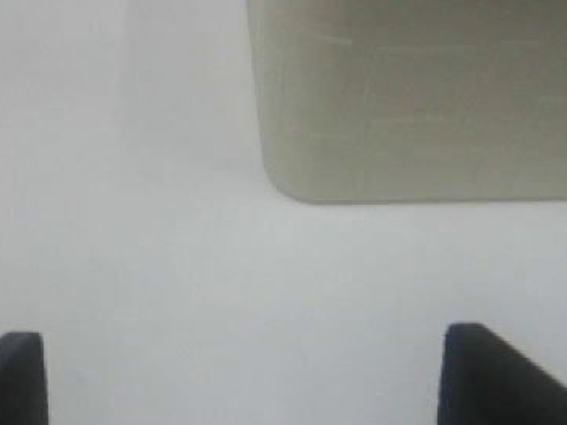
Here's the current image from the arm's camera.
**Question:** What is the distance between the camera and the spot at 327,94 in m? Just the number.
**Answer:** 0.387

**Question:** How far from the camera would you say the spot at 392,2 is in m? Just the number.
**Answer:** 0.339

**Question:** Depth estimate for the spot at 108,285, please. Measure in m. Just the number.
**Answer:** 0.423

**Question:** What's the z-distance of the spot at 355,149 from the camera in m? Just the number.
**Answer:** 0.425

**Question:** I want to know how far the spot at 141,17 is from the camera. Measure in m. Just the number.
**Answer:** 0.560

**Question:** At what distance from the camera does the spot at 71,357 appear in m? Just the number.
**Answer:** 0.397

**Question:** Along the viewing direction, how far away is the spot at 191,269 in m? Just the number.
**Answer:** 0.435

